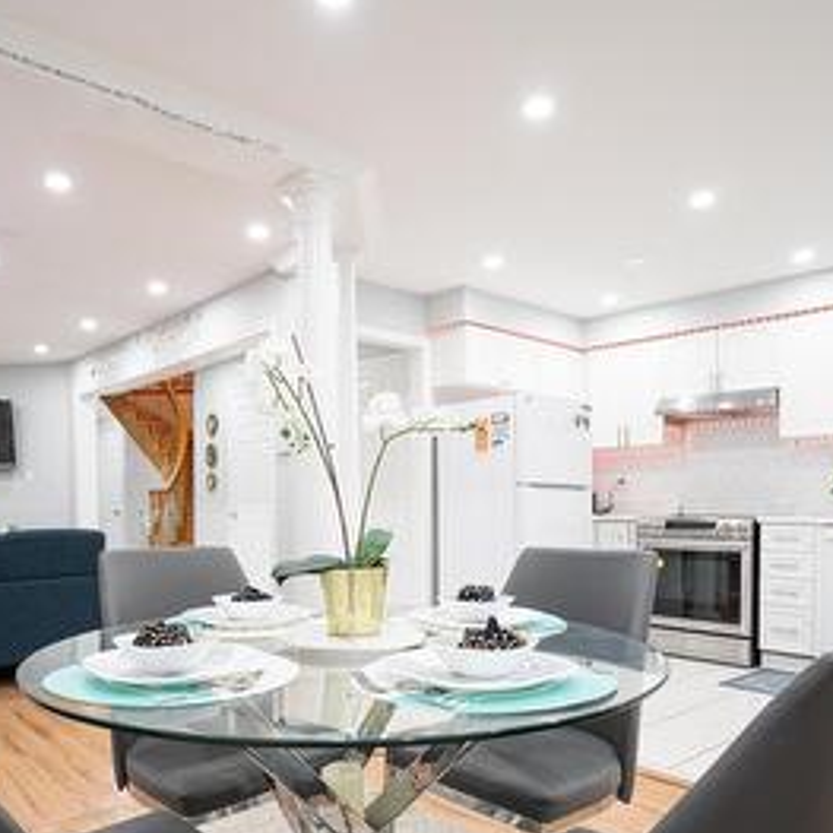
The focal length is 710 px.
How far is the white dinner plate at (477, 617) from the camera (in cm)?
162.4
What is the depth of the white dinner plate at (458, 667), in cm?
113.8
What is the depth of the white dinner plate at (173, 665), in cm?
114.6
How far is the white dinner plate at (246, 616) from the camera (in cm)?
164.0
